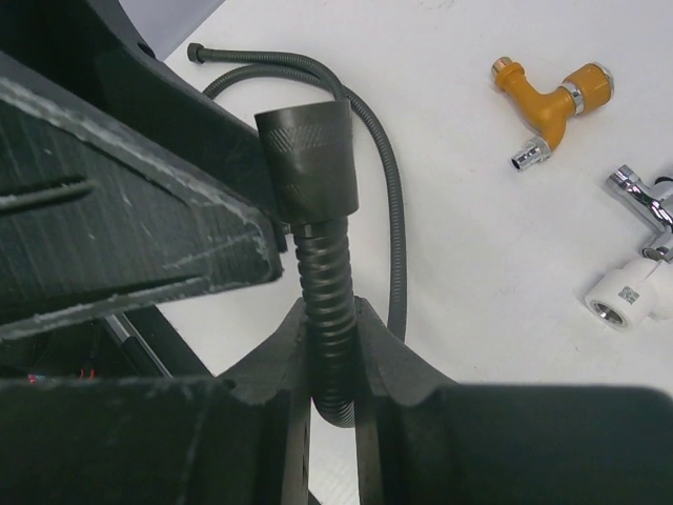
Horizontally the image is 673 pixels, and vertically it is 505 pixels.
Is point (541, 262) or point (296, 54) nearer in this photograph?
point (541, 262)

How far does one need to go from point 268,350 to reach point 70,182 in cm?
5.2

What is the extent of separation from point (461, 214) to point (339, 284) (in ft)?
0.972

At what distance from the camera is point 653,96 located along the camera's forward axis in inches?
14.50

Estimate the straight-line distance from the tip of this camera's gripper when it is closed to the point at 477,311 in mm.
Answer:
230

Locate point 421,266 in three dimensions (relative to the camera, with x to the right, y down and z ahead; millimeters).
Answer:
(75, 8, 369)

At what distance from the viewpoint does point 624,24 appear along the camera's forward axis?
399 mm

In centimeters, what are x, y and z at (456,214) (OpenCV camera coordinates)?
(10.9, -4.0, 37.6)

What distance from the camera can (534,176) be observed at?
37.1 cm

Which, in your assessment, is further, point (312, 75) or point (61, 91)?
point (312, 75)

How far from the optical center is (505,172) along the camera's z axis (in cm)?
37.9

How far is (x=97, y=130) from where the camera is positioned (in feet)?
0.223

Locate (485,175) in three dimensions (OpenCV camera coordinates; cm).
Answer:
(13.8, -7.7, 38.3)

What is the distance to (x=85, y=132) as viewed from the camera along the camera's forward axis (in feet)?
0.224

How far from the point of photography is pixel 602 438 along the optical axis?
0.031m

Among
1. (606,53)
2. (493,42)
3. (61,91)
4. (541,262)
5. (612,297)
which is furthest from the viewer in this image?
(493,42)

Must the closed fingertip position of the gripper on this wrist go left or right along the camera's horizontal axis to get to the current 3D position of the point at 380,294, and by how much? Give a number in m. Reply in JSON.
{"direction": "right", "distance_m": 0.039}

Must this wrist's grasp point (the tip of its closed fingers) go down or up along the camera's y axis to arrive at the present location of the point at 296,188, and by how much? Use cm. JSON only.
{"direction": "up", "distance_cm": 3.3}

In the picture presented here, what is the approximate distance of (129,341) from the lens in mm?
410

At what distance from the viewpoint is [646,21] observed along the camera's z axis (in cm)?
39.4

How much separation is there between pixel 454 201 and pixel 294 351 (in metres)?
0.319

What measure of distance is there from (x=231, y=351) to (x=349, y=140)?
330 millimetres

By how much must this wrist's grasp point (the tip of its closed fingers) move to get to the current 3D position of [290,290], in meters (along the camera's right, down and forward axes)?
(-0.043, 0.014, 0.241)

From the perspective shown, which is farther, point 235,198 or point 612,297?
point 612,297

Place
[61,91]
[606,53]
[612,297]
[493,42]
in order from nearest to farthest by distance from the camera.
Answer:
[61,91], [612,297], [606,53], [493,42]

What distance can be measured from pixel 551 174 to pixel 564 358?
163 mm

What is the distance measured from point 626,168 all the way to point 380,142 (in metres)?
0.212
